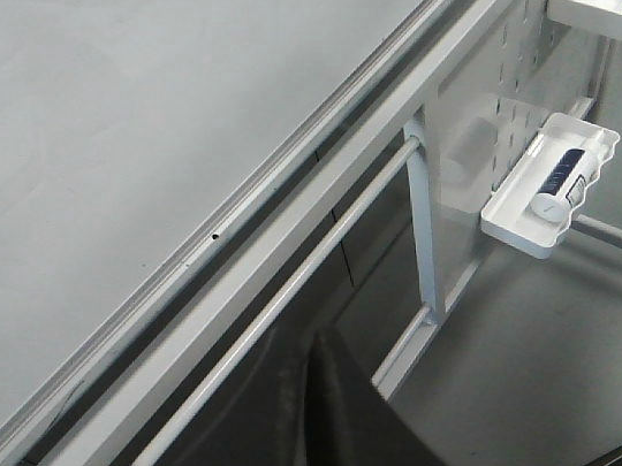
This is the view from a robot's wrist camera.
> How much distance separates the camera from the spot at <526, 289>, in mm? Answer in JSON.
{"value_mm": 1077}
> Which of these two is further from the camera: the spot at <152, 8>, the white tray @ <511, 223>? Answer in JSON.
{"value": "white tray @ <511, 223>"}
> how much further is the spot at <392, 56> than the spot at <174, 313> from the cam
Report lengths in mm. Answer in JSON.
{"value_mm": 60}
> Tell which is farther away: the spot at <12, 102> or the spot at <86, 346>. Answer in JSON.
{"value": "spot at <86, 346>"}
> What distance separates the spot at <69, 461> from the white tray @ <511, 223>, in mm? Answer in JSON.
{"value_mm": 518}
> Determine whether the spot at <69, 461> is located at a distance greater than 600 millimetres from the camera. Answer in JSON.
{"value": false}
